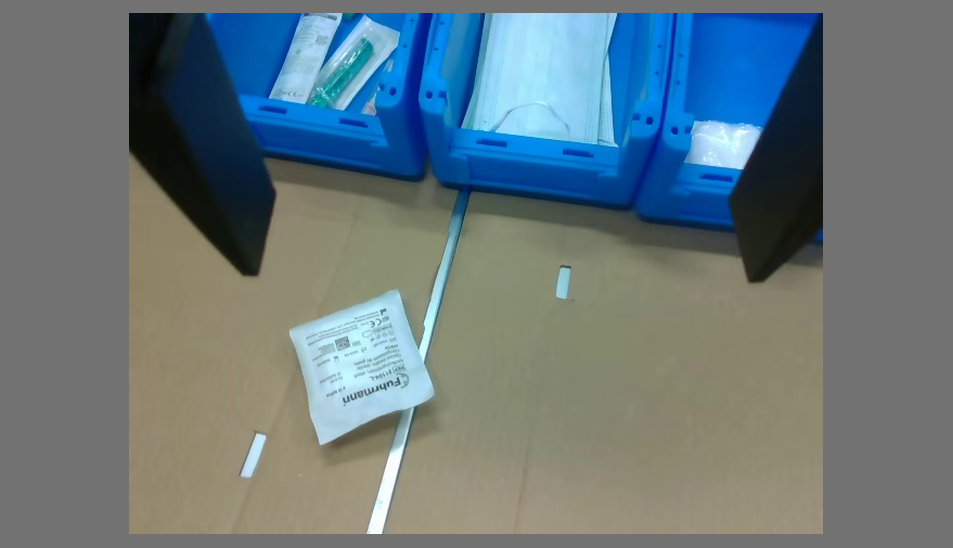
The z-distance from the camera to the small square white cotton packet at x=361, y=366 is 409mm.
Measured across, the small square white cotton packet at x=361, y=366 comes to 71mm.
